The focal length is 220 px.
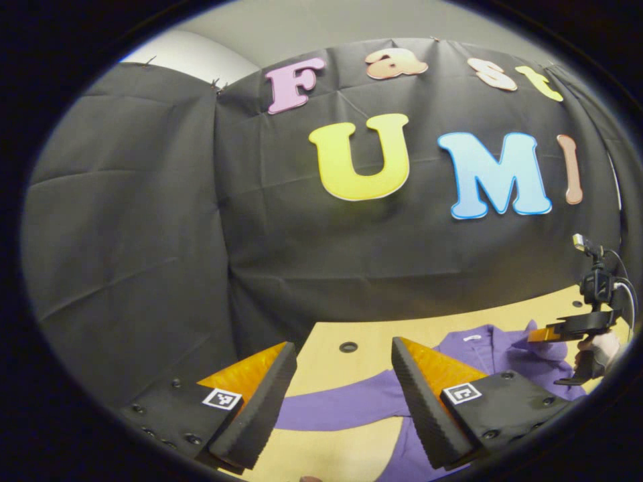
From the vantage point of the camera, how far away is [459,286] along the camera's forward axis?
602mm

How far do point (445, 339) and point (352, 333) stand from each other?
0.312 m

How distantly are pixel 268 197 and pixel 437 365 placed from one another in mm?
834

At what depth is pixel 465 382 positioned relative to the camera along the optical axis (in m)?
0.063

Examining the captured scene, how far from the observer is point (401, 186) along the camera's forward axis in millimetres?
647

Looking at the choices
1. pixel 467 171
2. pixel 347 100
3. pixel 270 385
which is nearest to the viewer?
pixel 270 385

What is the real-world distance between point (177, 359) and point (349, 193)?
0.988 metres

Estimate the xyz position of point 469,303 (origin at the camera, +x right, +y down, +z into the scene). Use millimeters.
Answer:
(523, 253, 597)

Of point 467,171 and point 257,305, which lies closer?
point 467,171

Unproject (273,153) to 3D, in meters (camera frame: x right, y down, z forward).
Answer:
(-0.200, -0.402, 0.792)

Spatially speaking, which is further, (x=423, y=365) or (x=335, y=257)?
(x=335, y=257)

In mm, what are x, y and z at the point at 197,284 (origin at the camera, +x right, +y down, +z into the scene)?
(-536, 204, 791)

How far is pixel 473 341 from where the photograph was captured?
0.437 m

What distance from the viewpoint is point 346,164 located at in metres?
0.705

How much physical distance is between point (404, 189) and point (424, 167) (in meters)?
0.113

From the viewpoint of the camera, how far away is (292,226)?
80.4 centimetres

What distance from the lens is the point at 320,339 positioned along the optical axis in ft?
2.159

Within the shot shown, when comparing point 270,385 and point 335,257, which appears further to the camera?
point 335,257

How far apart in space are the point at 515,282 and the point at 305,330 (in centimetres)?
89.5

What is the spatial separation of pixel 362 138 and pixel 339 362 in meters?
0.831

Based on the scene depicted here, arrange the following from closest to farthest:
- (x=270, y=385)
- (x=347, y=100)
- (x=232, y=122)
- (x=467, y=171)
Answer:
(x=270, y=385)
(x=467, y=171)
(x=347, y=100)
(x=232, y=122)

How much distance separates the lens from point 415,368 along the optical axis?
0.089 metres

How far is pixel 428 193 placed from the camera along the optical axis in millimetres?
611
